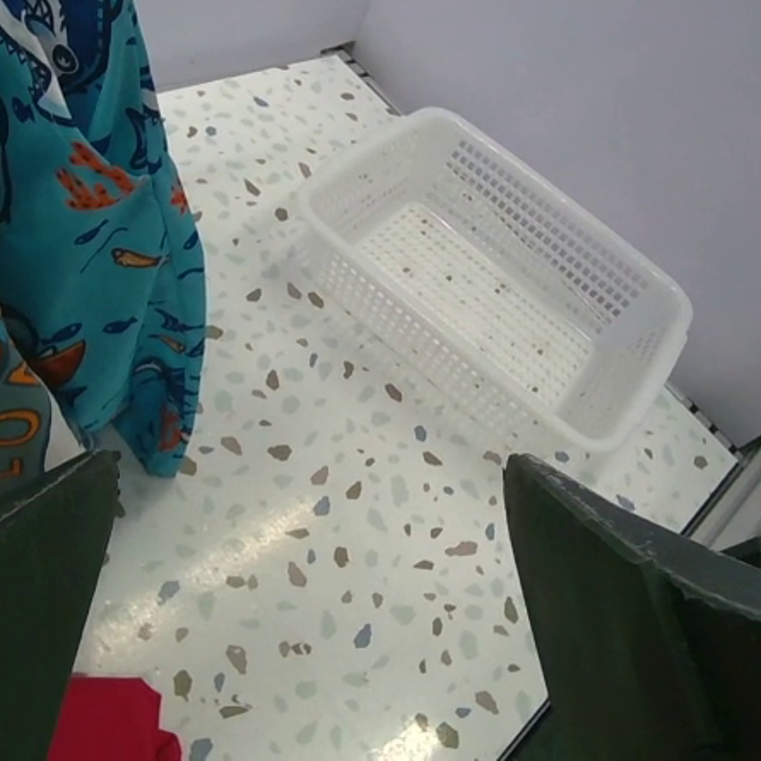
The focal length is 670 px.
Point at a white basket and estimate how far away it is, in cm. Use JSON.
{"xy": [537, 320], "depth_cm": 73.1}
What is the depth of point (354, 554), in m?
0.53
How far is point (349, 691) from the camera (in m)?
0.47
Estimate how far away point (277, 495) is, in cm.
53.4
